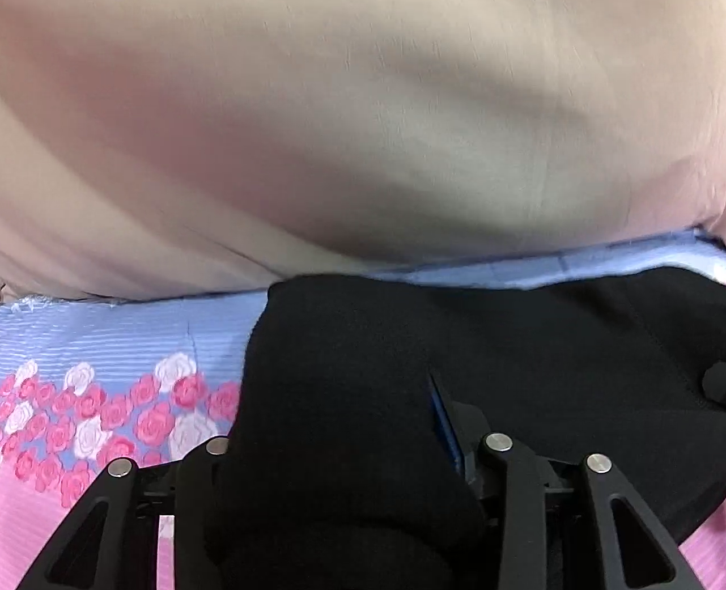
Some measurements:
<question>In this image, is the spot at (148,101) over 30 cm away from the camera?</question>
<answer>nope</answer>
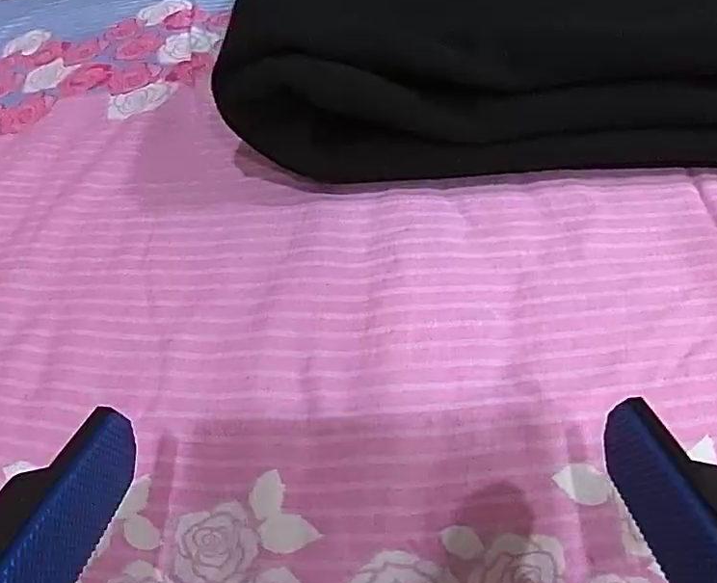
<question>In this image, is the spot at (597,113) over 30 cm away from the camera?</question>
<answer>nope</answer>
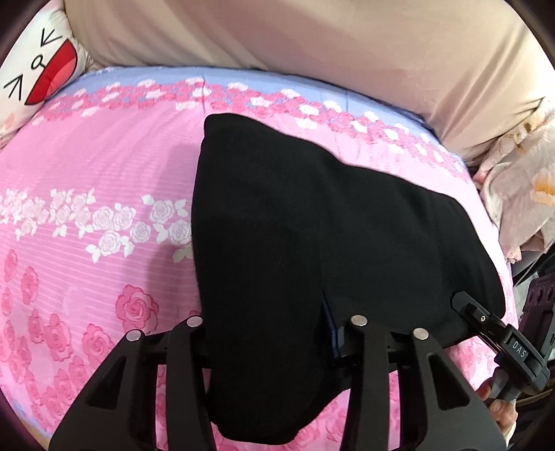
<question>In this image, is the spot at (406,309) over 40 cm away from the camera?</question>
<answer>nope</answer>
